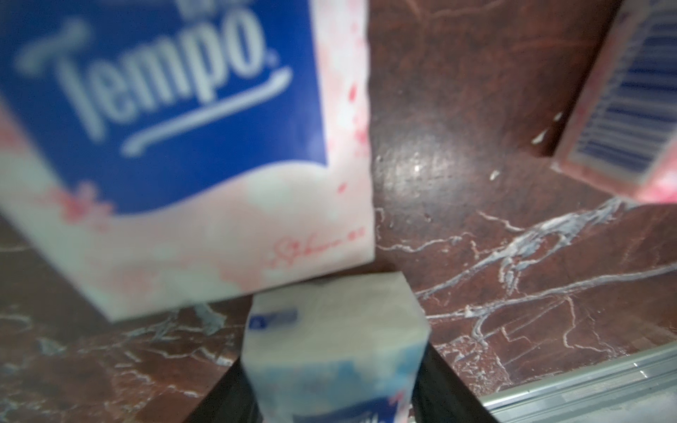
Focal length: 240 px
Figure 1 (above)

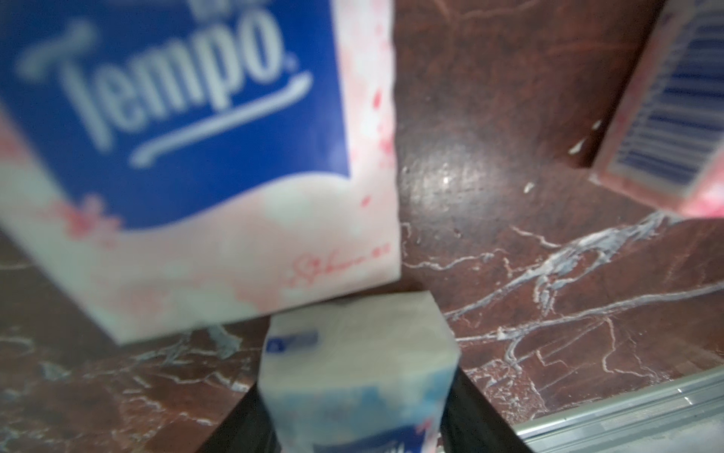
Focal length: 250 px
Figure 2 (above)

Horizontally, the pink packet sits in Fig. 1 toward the right.
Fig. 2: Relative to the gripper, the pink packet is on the right.
